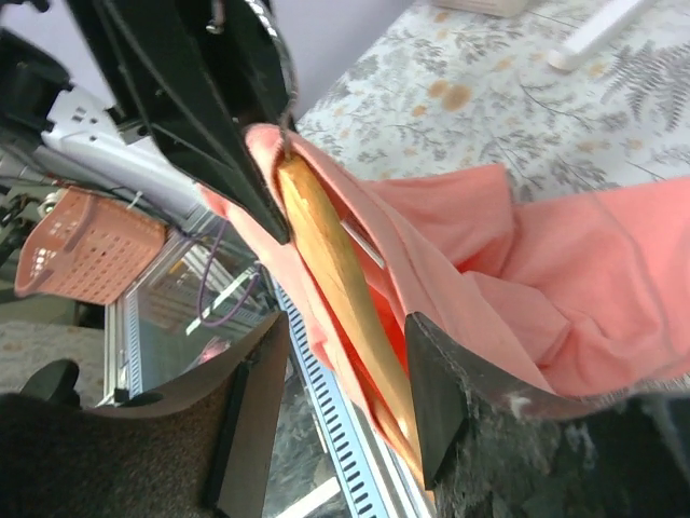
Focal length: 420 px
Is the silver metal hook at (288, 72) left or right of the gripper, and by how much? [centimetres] The arm's lateral step to align the jaws with the silver metal hook at (288, 72) is 2.5 centimetres left.
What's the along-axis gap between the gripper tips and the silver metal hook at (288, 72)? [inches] Only counting the approach direction, the silver metal hook at (288, 72) is forward of the fingertip plane by 3.7 inches.
